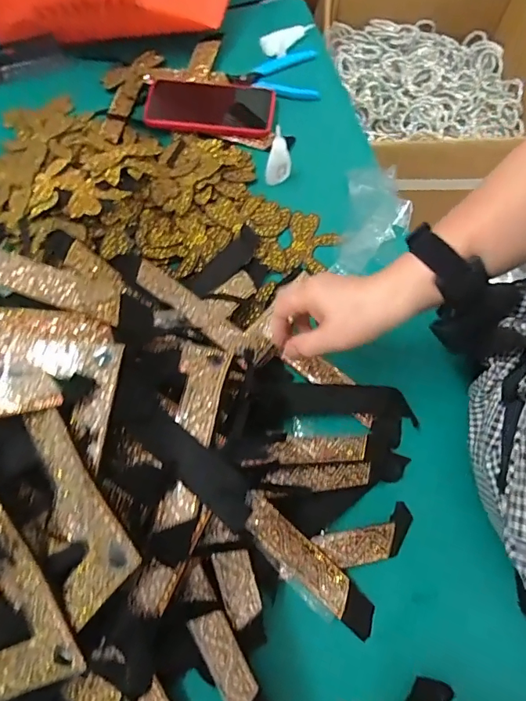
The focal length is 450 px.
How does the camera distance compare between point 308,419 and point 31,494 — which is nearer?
point 31,494

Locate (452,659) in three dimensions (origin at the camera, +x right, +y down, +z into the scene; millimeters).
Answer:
(161, 263, 383)

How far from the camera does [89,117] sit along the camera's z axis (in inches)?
23.62

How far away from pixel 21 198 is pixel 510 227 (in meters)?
0.519

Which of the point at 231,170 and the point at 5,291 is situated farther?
the point at 231,170

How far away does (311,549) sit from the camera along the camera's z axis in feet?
1.277

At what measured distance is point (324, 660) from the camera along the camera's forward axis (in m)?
0.380

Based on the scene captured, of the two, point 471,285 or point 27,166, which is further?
point 27,166

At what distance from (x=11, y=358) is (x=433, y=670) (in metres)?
0.428

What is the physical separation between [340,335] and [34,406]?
0.772 ft

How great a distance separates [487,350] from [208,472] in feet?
0.802

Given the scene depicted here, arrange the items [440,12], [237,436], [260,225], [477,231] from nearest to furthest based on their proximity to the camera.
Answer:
[477,231] < [237,436] < [260,225] < [440,12]

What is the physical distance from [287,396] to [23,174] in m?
0.430

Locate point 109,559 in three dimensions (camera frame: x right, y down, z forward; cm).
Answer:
(-9.8, 13.3, 28.7)

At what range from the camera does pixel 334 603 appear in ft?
1.269

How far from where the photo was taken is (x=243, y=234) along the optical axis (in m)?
0.529

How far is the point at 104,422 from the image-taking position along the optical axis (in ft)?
1.076

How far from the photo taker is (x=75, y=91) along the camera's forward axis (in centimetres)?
63.7

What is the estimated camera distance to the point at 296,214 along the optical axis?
54.7 centimetres

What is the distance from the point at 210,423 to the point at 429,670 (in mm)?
284

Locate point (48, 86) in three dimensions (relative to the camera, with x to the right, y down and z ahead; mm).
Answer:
(-304, -374, 637)

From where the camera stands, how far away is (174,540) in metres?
0.318

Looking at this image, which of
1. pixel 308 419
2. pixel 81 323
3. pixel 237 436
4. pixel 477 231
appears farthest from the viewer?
pixel 308 419
